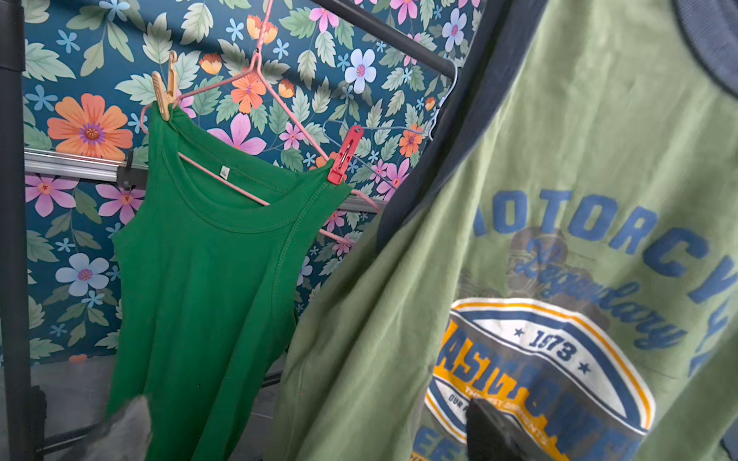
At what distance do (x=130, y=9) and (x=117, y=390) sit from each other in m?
0.543

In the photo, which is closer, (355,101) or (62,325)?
(62,325)

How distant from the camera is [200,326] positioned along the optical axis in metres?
0.382

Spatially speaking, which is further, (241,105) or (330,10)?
(241,105)

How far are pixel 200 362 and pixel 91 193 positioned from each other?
14.69 inches

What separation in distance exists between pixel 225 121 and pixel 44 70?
0.283 meters

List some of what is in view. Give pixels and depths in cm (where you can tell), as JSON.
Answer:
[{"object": "peach plastic clothespin", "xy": [164, 90]}, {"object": "thin pink wire hanger", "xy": [264, 79]}, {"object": "small red clothespin", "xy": [344, 158], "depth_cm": 32.3}]

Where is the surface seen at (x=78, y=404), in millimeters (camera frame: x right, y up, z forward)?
(-525, -297, 513)

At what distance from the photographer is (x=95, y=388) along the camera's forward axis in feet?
1.806

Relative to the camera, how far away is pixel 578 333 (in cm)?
30.4

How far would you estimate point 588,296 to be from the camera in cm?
29.4

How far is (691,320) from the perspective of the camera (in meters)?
0.275

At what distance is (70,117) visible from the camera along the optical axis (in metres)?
0.452

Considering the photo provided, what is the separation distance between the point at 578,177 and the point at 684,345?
0.484 feet

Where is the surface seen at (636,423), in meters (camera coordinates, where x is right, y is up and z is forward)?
(0.202, -0.140, 0.296)

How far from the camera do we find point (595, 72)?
0.676 feet

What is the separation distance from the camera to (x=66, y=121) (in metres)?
0.450

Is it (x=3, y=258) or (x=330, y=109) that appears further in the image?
(x=330, y=109)
